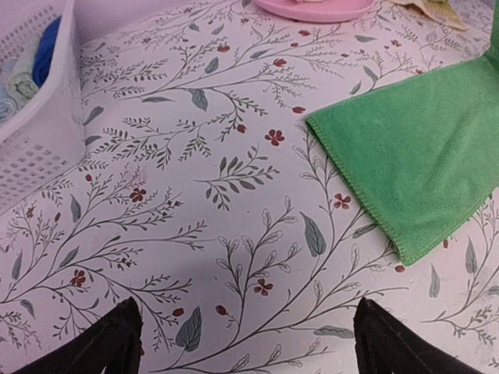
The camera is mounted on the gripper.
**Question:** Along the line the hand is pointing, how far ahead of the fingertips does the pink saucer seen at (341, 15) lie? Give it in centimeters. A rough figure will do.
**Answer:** 29cm

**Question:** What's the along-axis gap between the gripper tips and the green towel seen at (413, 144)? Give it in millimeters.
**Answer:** 139mm

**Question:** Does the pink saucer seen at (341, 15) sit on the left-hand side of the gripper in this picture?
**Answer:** No

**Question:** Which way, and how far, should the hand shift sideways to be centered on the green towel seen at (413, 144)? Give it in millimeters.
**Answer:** Right: 149mm

